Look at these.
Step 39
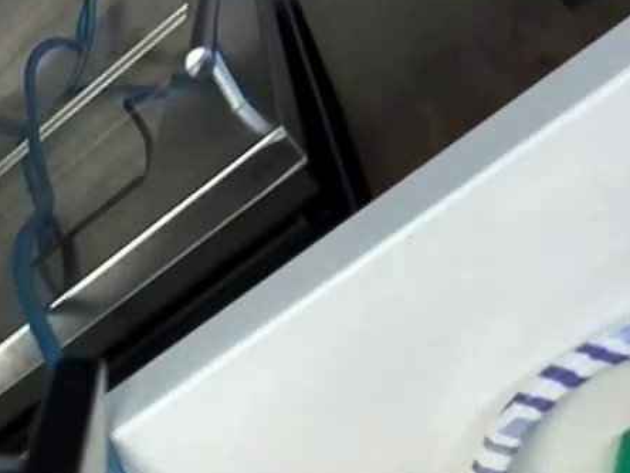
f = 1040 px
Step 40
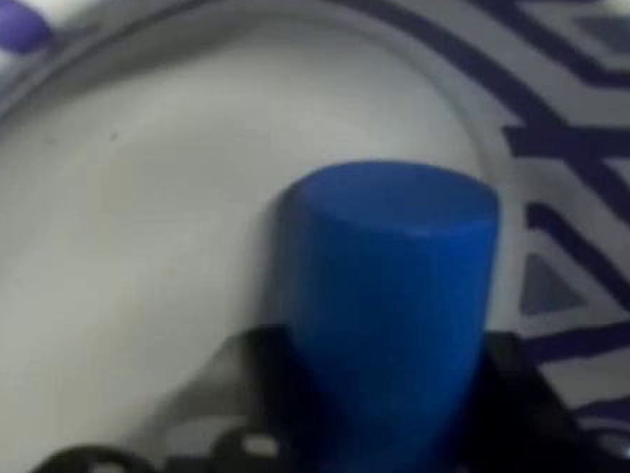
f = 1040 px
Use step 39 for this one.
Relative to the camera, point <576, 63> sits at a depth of thirty-nine centimetres.
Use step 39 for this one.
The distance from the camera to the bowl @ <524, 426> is thirty-seven centimetres.
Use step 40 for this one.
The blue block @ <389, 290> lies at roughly fifteen centimetres from the camera.
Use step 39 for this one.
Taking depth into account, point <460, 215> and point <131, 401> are fourteen centimetres apart.
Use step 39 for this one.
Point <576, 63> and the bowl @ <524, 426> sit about thirteen centimetres from each other.
